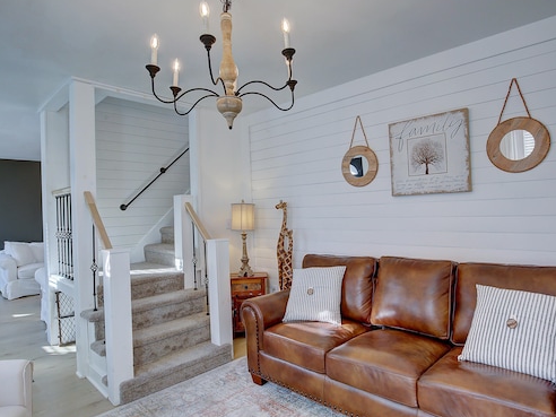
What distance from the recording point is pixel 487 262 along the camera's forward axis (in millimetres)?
2538

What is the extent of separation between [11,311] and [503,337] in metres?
6.48

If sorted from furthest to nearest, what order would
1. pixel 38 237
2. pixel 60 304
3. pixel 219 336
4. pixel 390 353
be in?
pixel 38 237, pixel 60 304, pixel 219 336, pixel 390 353

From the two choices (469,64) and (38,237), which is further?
(38,237)

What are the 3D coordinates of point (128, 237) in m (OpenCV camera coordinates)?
(-2.03, 0.41, 4.76)

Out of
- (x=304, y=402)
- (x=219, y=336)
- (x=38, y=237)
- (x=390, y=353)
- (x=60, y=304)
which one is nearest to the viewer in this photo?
(x=390, y=353)

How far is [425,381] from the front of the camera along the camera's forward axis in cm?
183

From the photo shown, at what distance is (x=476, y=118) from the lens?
2.60 metres

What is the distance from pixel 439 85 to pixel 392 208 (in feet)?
3.53

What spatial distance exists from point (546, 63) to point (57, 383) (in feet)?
14.8

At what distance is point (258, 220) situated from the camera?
4.31 metres

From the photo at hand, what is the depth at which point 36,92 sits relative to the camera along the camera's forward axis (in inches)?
138

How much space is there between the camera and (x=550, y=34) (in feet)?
7.50

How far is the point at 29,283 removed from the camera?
638 centimetres

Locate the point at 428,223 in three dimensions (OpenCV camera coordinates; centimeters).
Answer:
(127, 13, 286)

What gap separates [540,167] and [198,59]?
2.64m

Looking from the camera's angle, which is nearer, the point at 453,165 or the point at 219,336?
the point at 453,165

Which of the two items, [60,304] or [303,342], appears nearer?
[303,342]

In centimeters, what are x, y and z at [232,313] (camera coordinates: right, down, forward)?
(-49, 113, 369)

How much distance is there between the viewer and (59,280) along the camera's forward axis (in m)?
3.65

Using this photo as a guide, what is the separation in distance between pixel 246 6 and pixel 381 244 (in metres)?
2.19

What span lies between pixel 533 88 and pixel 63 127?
4585mm

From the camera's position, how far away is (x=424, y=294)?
97.1 inches
